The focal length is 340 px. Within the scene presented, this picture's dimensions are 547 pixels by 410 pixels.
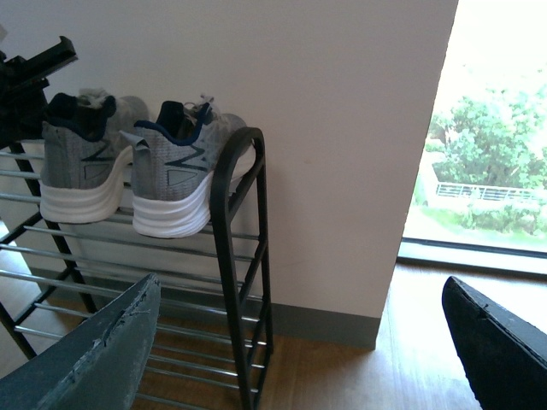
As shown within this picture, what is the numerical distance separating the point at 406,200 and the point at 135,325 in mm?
585

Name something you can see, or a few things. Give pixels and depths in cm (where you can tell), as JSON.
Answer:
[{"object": "white wall", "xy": [342, 128], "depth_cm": 54.7}, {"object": "bright window", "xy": [487, 154]}]

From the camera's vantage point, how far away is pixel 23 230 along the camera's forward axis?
677mm

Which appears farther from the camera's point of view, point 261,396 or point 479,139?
point 479,139

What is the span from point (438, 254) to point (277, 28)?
91.0 cm

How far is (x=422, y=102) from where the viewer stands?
513 mm

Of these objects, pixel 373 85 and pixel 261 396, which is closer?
pixel 373 85

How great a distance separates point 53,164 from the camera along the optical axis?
1.162ft

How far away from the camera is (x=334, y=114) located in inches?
21.18

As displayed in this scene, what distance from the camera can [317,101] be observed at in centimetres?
53.1

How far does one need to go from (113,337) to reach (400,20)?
1.718 feet

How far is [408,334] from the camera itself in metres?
0.85

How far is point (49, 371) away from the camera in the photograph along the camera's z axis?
2.44 inches

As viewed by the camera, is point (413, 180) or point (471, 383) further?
point (413, 180)

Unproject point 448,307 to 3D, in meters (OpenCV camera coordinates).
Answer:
(0.050, 0.028, 0.097)

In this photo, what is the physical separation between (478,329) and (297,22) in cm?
49.4

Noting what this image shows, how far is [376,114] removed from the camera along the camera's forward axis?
0.53m

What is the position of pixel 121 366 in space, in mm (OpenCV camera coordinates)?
(-35, 36, 78)
